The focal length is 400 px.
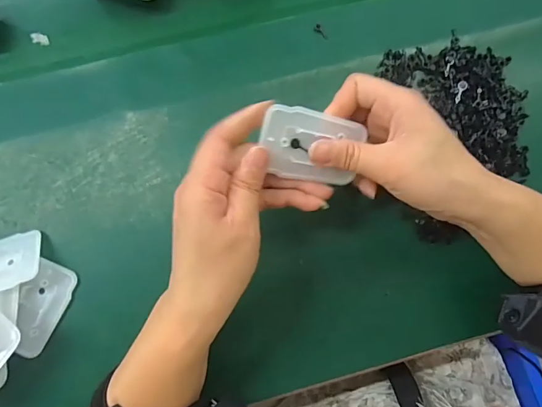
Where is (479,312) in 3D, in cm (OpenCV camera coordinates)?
(15.8, 8.2, 28.9)

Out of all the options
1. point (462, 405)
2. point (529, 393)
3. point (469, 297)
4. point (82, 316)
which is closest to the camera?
point (469, 297)

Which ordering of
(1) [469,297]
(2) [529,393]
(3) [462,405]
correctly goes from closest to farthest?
1. (1) [469,297]
2. (3) [462,405]
3. (2) [529,393]

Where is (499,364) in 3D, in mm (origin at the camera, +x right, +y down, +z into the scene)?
(276, 194, 459)

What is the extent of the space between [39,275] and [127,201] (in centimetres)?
8.3

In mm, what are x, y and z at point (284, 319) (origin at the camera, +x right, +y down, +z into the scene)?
(12, 91, 312)

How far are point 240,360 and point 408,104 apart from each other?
21.3 cm

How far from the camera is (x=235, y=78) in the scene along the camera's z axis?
335mm

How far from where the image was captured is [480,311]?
289 mm

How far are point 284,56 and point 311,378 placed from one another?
25.9 centimetres

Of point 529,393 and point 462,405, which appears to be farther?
point 529,393

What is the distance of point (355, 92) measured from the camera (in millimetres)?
251

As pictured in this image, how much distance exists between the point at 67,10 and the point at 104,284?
233mm

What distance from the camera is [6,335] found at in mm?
294

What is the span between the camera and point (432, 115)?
0.766 ft

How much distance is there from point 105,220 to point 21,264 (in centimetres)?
6.4

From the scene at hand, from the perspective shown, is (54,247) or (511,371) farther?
(511,371)

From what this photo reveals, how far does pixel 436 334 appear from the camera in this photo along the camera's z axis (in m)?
0.298

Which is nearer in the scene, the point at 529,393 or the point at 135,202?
the point at 135,202

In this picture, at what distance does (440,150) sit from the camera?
0.750 ft

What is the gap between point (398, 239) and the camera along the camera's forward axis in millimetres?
317

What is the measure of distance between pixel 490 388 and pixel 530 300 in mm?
236

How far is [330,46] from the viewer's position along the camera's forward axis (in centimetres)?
33.5
